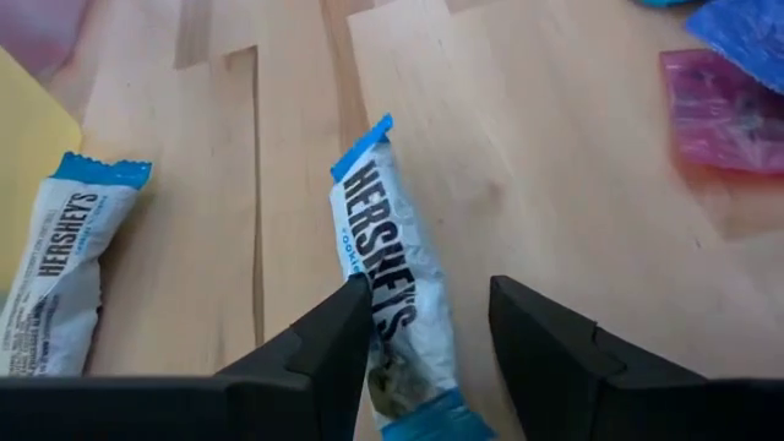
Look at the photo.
Report the horizontal and vertical correction that brings the gripper in line with the blue-white bar located at 390,263. [cm] Leave out the unit. Count right and down as positive. Answer: (-1.1, -1.5)
